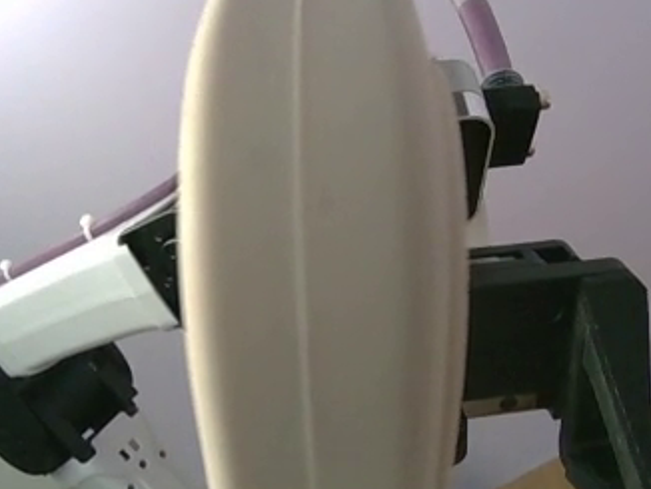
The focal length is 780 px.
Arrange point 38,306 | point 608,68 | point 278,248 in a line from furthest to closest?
point 608,68 > point 38,306 > point 278,248

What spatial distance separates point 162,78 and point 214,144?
0.76 meters

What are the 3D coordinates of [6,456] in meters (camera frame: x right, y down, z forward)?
(-0.214, 0.142, 0.517)

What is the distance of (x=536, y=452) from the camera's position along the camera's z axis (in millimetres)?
845

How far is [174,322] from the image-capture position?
0.39 meters

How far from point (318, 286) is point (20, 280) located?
0.46m

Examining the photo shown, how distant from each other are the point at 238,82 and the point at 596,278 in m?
0.20

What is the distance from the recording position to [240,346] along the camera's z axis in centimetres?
4.8

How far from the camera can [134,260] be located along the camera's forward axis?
0.38 meters

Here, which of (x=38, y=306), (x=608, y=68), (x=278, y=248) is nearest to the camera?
(x=278, y=248)

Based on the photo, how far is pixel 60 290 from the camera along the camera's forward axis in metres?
0.43

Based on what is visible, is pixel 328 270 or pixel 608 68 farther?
pixel 608 68

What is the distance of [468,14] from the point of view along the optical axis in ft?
0.79

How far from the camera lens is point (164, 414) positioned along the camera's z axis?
2.836ft

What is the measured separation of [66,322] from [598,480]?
1.037 feet

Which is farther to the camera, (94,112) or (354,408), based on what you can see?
(94,112)

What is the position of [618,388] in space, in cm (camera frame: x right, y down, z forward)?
(8.1, 4.0, 21.4)

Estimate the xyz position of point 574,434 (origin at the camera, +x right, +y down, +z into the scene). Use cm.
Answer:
(8.1, 6.2, 25.0)

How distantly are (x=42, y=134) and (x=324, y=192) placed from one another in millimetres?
804

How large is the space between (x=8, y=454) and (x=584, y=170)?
575 mm

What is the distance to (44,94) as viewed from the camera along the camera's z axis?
0.78m

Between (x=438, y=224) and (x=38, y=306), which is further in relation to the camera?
(x=38, y=306)

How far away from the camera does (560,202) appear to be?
0.78m
